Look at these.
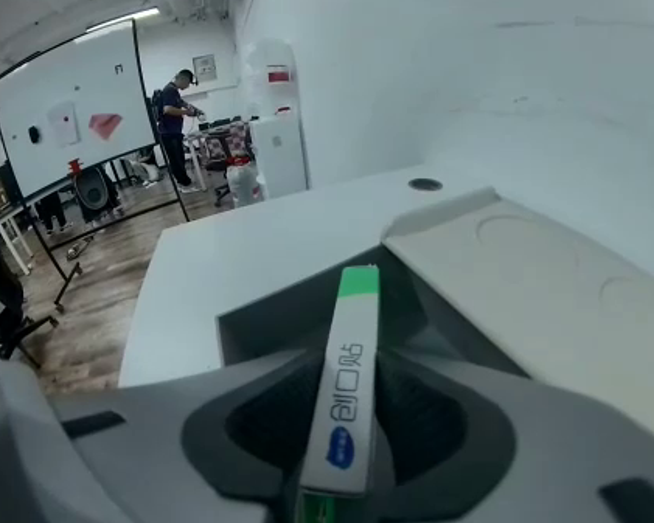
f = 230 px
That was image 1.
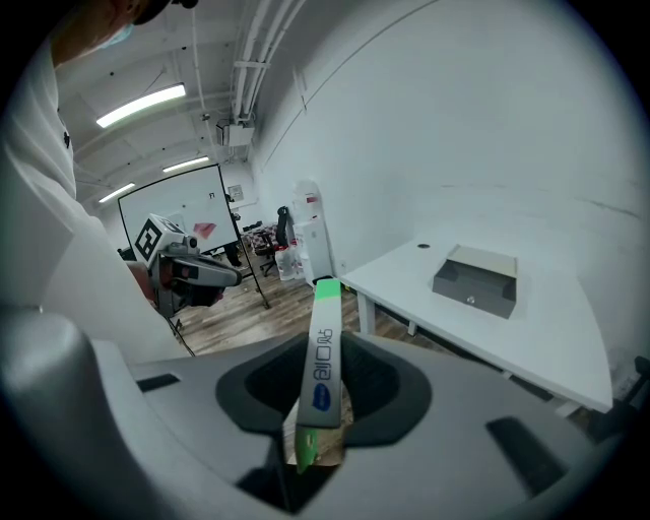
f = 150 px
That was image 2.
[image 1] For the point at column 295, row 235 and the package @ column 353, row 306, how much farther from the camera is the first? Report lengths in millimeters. 199 millimeters
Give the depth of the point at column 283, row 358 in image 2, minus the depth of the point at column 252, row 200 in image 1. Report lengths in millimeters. -1937 millimeters
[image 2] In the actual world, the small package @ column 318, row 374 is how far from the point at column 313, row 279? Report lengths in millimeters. 1751 millimeters
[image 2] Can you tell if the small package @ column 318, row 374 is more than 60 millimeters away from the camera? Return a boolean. true
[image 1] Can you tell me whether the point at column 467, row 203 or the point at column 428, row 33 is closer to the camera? the point at column 467, row 203
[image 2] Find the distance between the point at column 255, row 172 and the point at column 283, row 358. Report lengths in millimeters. 5037 millimeters
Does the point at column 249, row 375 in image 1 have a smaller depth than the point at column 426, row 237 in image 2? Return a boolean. true
